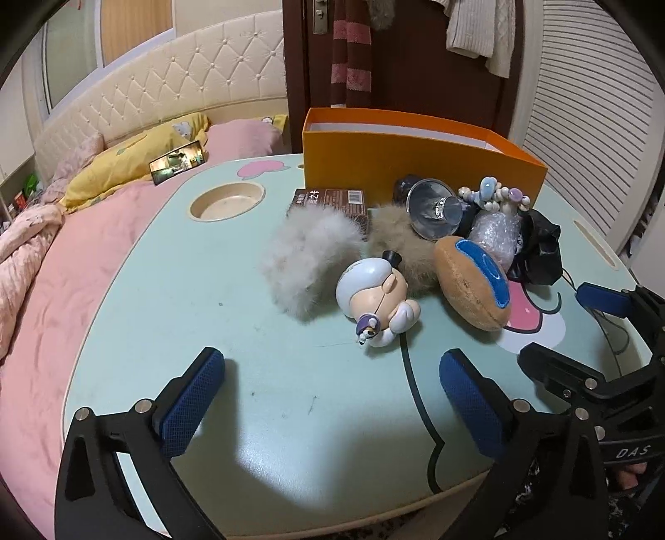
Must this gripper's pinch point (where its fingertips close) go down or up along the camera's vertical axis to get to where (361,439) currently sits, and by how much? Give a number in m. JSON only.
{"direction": "down", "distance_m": 0.033}

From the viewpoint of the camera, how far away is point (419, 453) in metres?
0.084

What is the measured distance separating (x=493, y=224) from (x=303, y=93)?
0.817 metres

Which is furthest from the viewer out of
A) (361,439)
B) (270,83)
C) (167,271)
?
(270,83)

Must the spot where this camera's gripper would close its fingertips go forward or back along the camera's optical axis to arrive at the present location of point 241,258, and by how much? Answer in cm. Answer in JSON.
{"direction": "forward", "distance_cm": 3.9}

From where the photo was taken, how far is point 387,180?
0.638 feet

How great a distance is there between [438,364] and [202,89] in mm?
1039

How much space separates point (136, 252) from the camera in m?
0.178

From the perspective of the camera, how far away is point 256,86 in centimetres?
66.0

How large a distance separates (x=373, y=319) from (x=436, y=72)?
0.892 m

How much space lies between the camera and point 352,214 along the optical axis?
170mm

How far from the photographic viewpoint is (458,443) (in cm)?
8.5

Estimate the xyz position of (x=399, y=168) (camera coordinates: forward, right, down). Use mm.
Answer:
(186, 55, -88)

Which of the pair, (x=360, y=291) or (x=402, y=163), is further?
(x=402, y=163)

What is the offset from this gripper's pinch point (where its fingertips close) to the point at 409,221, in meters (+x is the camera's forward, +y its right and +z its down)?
(0.010, 0.046, -0.067)

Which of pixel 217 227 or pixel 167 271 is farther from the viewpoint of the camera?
pixel 217 227

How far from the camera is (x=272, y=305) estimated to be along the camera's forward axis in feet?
0.464

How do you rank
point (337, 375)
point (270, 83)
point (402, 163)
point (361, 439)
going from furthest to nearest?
1. point (270, 83)
2. point (402, 163)
3. point (337, 375)
4. point (361, 439)

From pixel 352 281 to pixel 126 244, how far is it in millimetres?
459

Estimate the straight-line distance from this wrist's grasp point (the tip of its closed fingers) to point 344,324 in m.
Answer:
0.013

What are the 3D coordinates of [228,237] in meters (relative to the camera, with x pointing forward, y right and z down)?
(0.186, -0.079, -0.031)

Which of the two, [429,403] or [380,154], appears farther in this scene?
[380,154]

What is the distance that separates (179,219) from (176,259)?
6.4cm

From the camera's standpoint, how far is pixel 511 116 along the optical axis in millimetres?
613

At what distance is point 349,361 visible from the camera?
0.386ft

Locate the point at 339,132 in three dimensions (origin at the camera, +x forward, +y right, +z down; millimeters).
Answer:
(163, 7, -106)

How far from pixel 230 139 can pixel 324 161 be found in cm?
61.4
